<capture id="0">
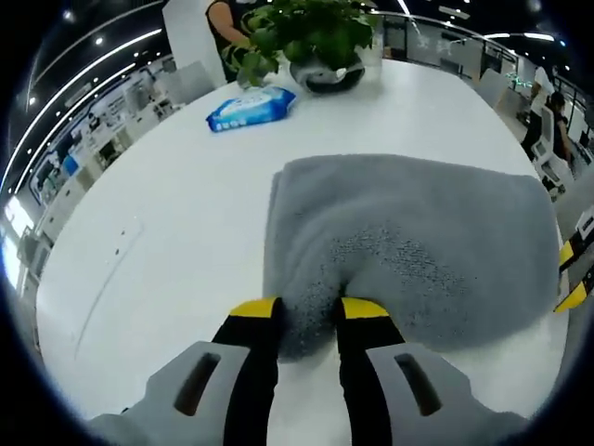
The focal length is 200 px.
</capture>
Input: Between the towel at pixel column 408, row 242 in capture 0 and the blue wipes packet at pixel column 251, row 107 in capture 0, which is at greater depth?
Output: the blue wipes packet
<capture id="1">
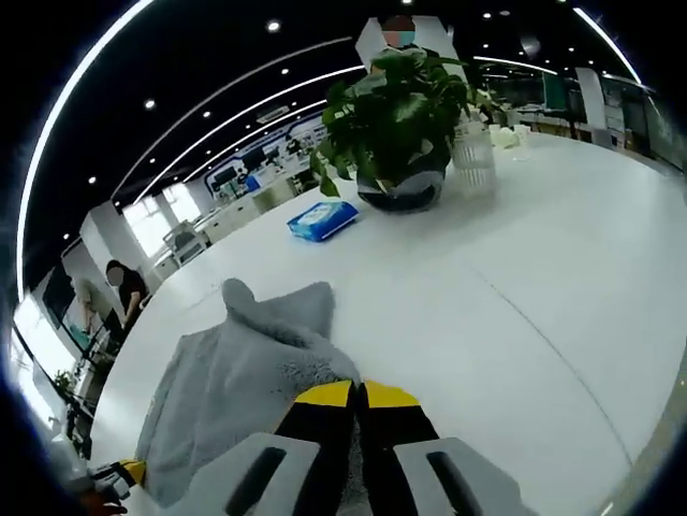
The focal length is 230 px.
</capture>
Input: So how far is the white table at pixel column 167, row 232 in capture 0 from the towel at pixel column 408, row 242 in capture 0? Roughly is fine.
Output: 239 mm
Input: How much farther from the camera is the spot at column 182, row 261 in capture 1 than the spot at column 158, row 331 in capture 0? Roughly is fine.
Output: 2117 mm
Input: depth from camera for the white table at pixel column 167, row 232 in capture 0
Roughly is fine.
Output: 188 mm
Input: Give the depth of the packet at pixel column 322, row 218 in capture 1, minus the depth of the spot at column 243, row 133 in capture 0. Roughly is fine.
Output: 136 mm
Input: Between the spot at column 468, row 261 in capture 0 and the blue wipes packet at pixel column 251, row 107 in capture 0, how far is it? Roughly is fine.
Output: 376 mm
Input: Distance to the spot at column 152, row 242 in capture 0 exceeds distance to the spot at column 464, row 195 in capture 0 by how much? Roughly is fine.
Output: 43 mm
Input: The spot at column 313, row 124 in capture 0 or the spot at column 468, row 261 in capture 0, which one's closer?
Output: the spot at column 468, row 261 in capture 0
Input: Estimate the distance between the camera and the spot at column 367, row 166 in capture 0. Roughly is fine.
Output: 170 mm
